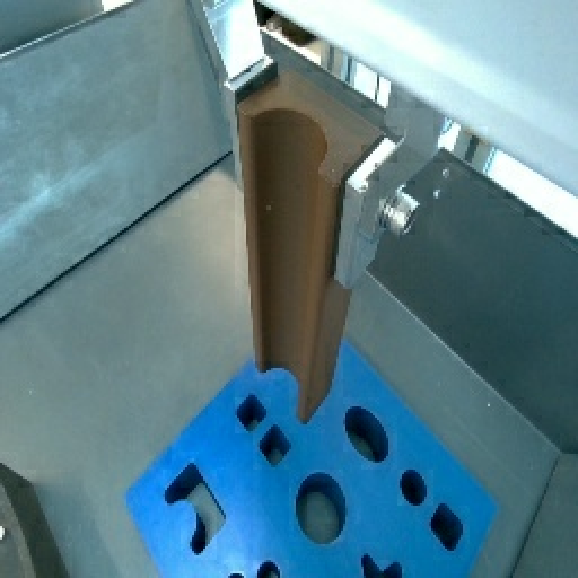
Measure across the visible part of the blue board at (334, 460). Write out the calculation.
Real span ≈ 26.6 cm
Opposite edges: (154, 460), (457, 460)
Span in the image = 457 - 154 = 303 px
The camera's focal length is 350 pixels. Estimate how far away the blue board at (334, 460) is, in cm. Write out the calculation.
Distance from the camera = focal length × real span / span in the image = 350 × 26.6 / 303 = 30.7 cm
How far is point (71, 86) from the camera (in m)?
0.456
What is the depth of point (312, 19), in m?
0.094
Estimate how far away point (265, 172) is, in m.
0.142
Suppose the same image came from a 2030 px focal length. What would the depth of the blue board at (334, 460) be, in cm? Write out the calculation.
Distance from the camera = focal length × real span / span in the image = 2030 × 26.6 / 303 = 178.2 cm
